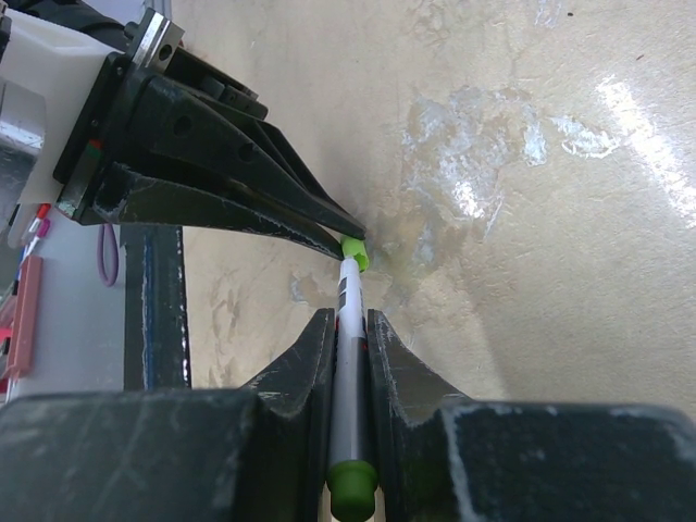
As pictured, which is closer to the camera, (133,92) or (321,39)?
(133,92)

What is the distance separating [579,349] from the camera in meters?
0.17

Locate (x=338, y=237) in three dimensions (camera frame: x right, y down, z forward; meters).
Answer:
(-0.010, -0.017, 0.239)

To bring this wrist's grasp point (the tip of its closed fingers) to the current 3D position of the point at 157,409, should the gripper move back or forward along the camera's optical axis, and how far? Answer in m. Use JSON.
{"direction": "back", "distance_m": 0.116}

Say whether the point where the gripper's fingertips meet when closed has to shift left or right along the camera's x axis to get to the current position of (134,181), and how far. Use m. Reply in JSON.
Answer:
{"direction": "left", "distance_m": 0.076}

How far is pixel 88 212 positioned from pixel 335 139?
174 millimetres

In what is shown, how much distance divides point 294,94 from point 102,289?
1.152ft

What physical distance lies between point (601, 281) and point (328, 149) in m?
0.19

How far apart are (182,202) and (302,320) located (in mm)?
127

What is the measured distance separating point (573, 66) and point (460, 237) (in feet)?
0.30

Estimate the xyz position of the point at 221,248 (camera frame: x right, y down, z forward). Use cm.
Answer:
(-11.5, -1.6, 36.3)

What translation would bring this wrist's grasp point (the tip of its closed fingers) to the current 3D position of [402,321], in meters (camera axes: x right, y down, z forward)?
(0.026, 0.010, 0.076)

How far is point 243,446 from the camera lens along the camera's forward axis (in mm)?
36

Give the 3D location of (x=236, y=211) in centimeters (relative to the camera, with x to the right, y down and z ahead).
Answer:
(-5.3, -2.5, 18.9)

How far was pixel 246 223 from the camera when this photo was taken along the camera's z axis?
19.5 cm

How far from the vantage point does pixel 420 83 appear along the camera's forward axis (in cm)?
25.0

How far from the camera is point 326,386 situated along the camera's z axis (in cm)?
8.8

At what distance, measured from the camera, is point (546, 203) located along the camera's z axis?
0.612 ft

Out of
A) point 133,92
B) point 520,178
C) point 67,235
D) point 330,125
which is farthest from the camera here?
point 67,235

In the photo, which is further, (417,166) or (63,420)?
(417,166)

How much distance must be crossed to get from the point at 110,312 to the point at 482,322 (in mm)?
441

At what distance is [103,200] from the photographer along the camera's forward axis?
150 millimetres

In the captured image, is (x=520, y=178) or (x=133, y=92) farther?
(x=520, y=178)

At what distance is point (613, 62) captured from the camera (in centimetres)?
17.9

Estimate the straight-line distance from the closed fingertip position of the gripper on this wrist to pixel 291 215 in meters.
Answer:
0.08

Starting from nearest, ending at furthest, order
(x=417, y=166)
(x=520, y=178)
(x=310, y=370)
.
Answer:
(x=310, y=370)
(x=520, y=178)
(x=417, y=166)

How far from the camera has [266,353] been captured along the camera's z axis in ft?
0.97
